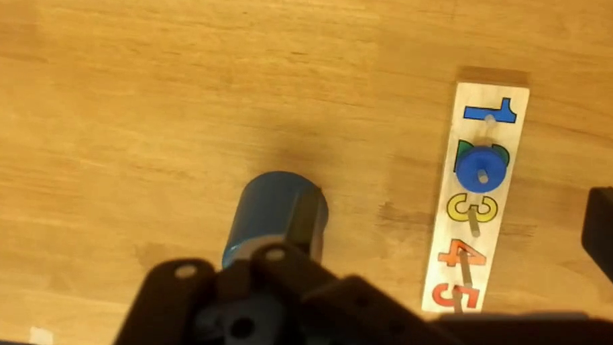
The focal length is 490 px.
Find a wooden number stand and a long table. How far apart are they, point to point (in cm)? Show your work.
Wooden number stand: pixel (489, 227), depth ≈ 41.5 cm
Long table: pixel (140, 95), depth ≈ 39.2 cm
Gap across the image ≈ 30.4 cm
Depth gap = 41.5 − 39.2 = 2.3 cm
Distance = √(gap across the image² + depth gap²) = √(30.4² + 2.3²) = 30.5 cm
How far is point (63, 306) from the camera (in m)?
0.48
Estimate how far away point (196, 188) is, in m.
0.42
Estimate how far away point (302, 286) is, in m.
0.10
